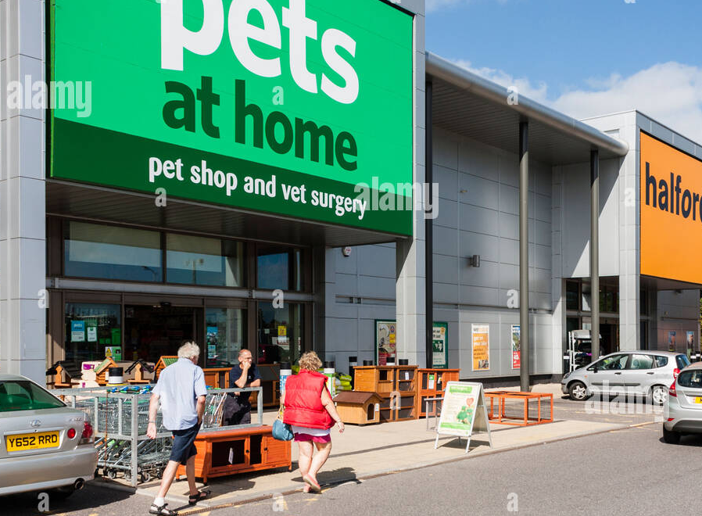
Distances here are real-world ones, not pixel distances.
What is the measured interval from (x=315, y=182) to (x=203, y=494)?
8138 mm

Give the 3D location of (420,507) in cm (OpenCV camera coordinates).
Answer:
(76, 268, 926)

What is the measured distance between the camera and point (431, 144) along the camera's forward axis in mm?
20220

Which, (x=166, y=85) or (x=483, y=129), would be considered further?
(x=483, y=129)

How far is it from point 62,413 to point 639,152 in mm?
25143

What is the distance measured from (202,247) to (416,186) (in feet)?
16.4

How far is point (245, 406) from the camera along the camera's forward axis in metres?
11.8

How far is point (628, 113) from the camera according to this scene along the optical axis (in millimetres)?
29675

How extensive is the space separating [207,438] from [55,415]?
206 cm

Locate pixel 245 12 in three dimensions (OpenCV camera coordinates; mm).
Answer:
(-1896, -4396, 15367)

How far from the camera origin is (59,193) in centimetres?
1372

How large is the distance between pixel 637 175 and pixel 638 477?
20281 millimetres

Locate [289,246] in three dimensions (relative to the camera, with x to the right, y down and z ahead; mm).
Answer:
(-1510, -284, 21282)

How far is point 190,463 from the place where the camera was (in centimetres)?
952

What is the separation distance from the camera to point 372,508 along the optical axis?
30.4 feet

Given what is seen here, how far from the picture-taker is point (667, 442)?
1519cm

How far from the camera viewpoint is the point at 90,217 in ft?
53.8

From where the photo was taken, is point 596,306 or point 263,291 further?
point 596,306

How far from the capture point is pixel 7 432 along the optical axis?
8.69 meters

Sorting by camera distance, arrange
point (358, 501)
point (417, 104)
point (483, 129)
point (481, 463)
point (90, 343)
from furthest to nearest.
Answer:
point (483, 129) → point (417, 104) → point (90, 343) → point (481, 463) → point (358, 501)

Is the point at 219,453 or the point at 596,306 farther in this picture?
the point at 596,306

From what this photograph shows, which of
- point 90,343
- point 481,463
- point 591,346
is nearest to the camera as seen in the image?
point 481,463

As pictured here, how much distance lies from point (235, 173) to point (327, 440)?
626 cm
